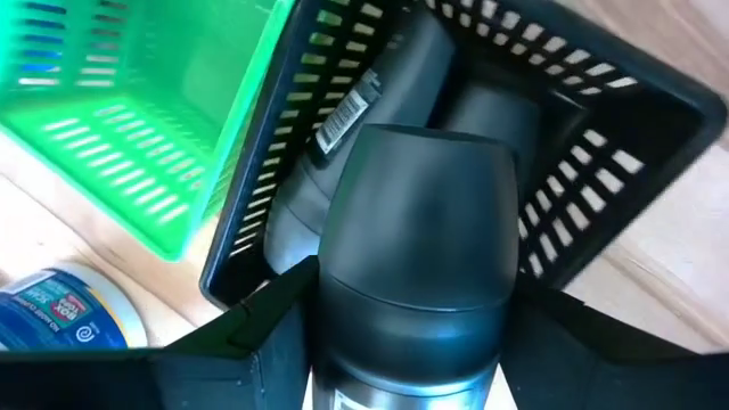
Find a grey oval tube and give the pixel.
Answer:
(416, 229)

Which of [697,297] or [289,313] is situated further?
[697,297]

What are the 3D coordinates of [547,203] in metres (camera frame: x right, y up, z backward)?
(0.076, 0.002, -0.155)

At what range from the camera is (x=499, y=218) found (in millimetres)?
78

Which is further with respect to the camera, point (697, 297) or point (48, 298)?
point (48, 298)

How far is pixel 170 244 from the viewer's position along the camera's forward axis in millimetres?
163

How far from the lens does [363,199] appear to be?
3.14 inches

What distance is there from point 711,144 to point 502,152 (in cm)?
7.6

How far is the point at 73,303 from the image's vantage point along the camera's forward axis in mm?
275

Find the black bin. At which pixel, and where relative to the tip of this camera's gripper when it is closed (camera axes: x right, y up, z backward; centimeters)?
(592, 149), offset (7.6, 4.2, -3.0)

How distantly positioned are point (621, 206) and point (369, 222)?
96 millimetres

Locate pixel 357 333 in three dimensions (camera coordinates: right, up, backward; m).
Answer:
(-0.002, -0.026, -0.076)

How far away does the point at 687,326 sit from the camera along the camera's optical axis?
168 millimetres

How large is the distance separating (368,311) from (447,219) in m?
0.024

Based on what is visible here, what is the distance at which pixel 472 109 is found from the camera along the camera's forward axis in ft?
0.496

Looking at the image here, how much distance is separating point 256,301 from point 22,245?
0.444 meters

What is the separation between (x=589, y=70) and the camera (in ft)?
0.407

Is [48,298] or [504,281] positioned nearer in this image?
[504,281]

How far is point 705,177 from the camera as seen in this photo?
149 millimetres
